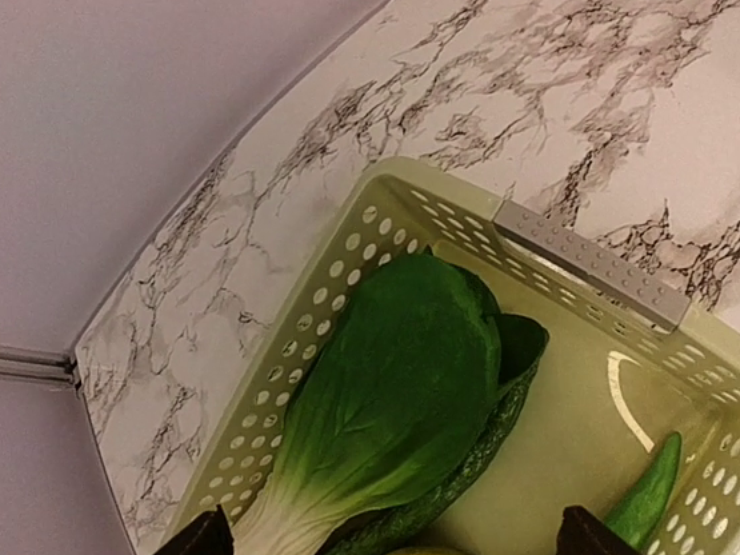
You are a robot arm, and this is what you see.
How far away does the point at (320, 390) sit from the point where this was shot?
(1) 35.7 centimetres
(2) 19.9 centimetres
2
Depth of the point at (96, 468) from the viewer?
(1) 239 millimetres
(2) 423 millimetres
2
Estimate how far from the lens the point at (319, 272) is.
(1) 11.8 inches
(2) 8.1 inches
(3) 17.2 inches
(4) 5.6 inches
2
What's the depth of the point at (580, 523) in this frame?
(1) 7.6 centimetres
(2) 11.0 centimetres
1
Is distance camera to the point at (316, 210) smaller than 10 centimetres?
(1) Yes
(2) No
2
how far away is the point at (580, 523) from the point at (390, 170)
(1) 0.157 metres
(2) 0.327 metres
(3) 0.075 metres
1
